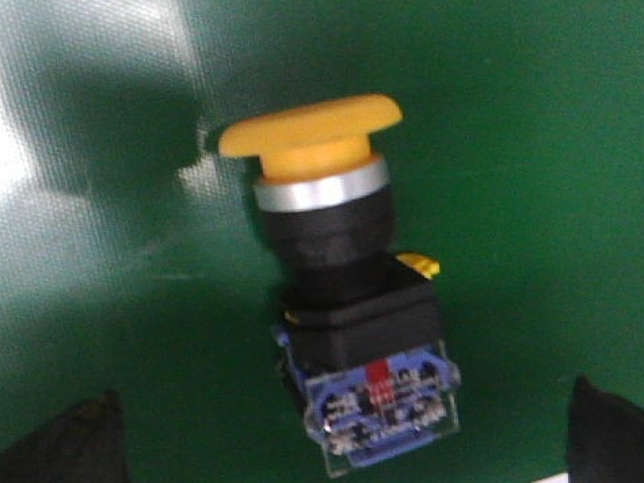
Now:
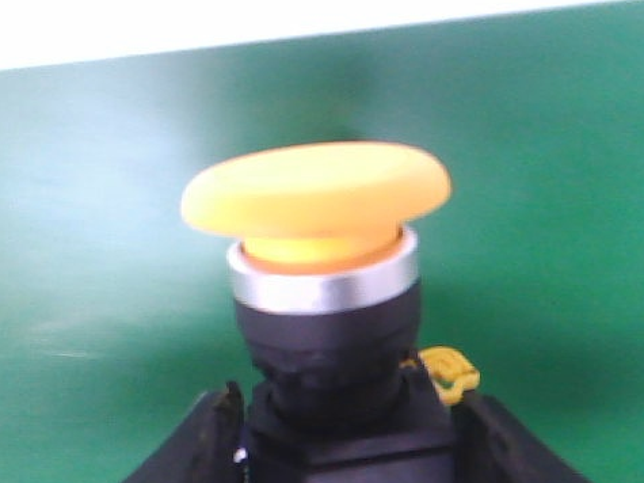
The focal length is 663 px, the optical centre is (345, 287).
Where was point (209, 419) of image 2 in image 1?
on the gripper
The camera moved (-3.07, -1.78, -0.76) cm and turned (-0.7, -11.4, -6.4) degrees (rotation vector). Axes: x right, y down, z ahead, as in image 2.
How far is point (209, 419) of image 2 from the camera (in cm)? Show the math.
Same point in image 1: it moves with the camera, so can't triangulate
Depth ≈ 10.3 cm
